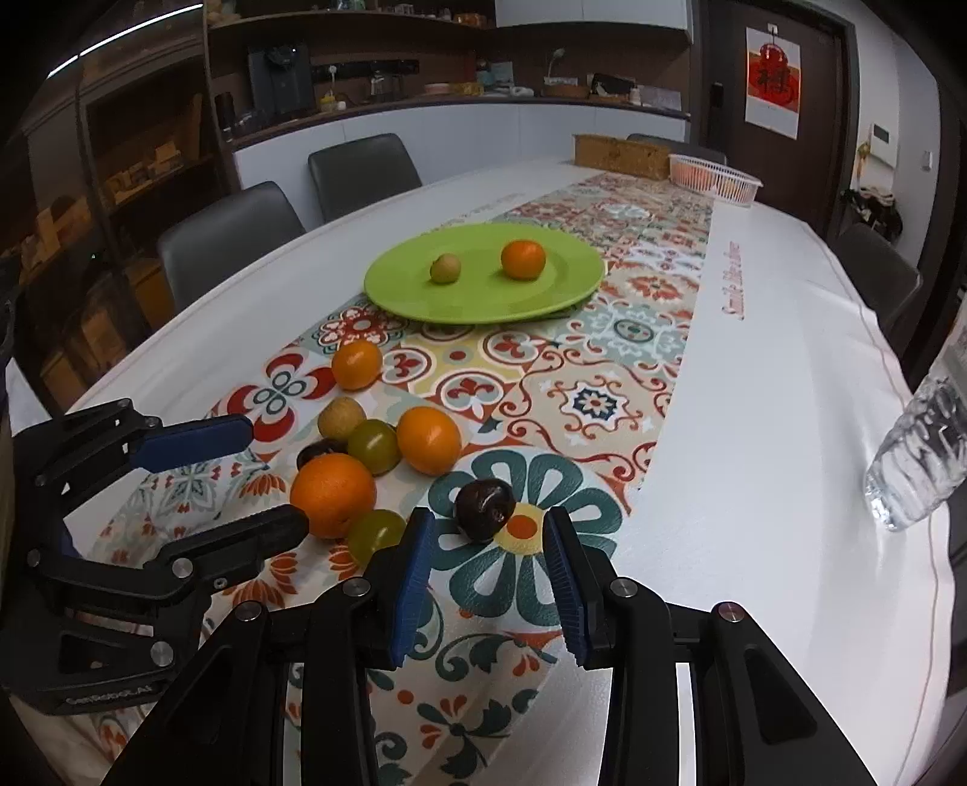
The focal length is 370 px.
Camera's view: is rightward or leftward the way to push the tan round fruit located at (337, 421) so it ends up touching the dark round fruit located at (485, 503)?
Rightward
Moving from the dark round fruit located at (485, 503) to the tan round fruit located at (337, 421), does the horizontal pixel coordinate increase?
No
